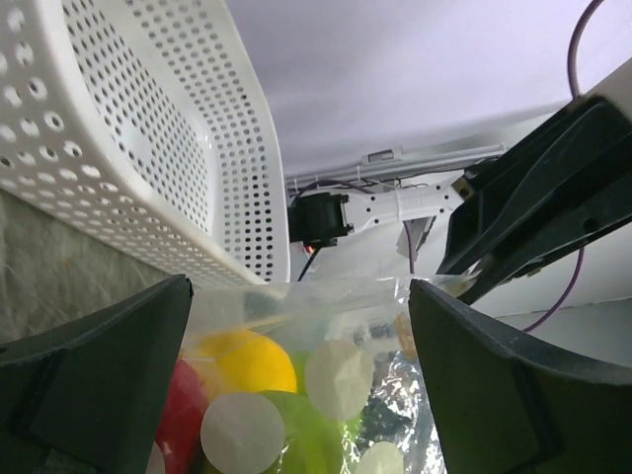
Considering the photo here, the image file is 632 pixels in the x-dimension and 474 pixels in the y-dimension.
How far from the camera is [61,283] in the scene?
0.22m

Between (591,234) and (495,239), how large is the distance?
50mm

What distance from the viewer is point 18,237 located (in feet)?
0.65

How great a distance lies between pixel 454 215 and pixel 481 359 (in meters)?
0.17

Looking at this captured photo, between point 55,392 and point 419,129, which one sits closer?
point 55,392

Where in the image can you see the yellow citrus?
(242, 363)

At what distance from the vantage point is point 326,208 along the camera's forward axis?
1.985ft

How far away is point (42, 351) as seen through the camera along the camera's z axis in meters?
0.07

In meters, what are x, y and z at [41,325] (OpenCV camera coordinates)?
(-0.145, 0.046, 0.203)

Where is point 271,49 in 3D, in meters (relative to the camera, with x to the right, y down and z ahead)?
(-0.077, -0.337, 0.682)

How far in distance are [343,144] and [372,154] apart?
0.278 feet

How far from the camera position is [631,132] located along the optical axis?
0.617 ft

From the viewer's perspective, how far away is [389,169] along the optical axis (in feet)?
3.08

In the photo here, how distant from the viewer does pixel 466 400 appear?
0.09 metres

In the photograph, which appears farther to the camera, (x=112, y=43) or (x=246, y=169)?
(x=246, y=169)

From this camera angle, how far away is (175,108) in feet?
1.30

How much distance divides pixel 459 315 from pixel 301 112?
0.78 meters

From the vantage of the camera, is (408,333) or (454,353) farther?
(408,333)
